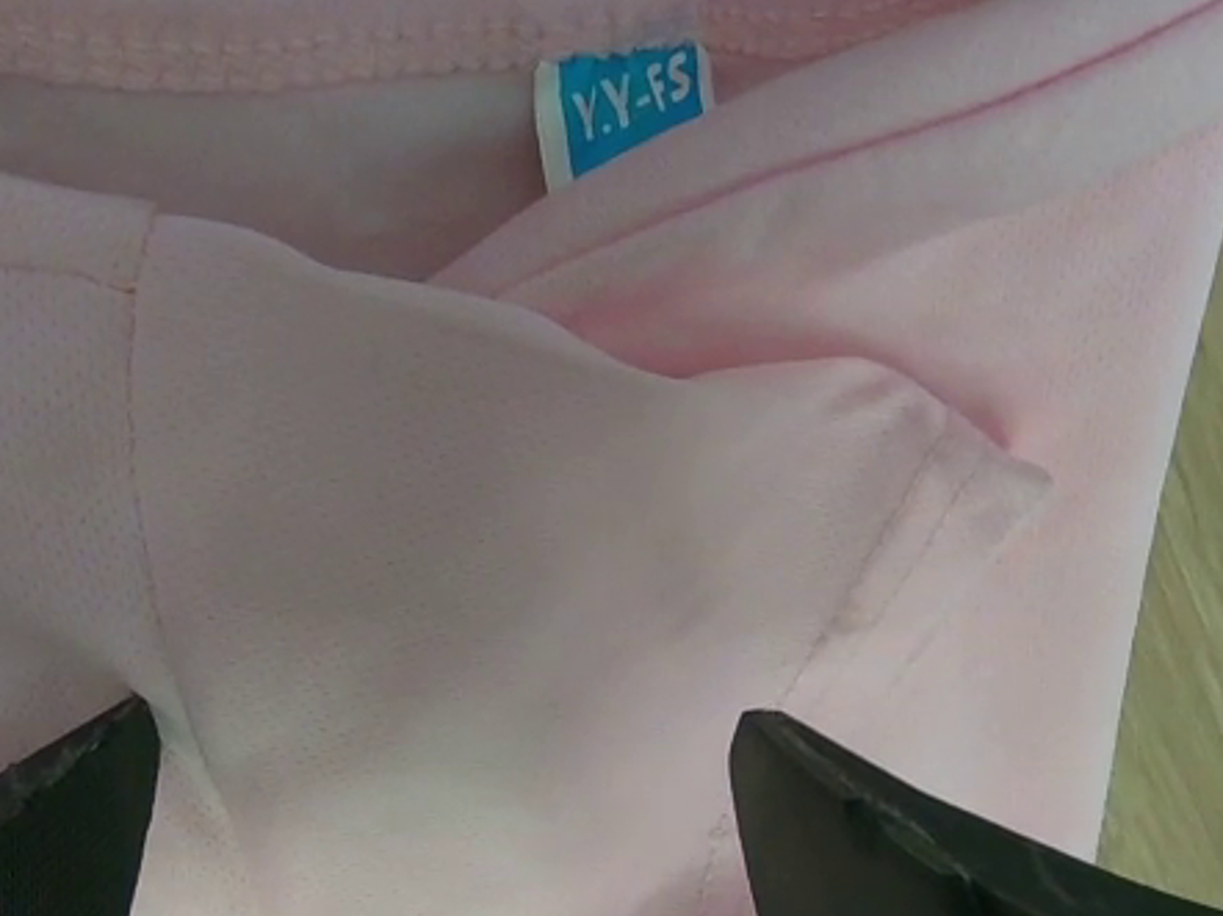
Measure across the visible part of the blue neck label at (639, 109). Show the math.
Real size ≈ 2.2 cm
Opposite edges: (539, 126), (708, 98)
Size in pixels = √((708 − 539)² + (126 − 98)²) = 171 px
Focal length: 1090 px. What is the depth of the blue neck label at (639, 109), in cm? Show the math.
Depth = focal length × real size ÷ size in pixels = 1090 × 2.2 ÷ 171 = 14.0 cm
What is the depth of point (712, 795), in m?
0.178
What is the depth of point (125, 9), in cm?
11.6
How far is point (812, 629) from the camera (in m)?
0.167
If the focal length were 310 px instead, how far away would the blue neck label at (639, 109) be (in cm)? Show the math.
Depth = focal length × real size ÷ size in pixels = 310 × 2.2 ÷ 171 = 4.0 cm
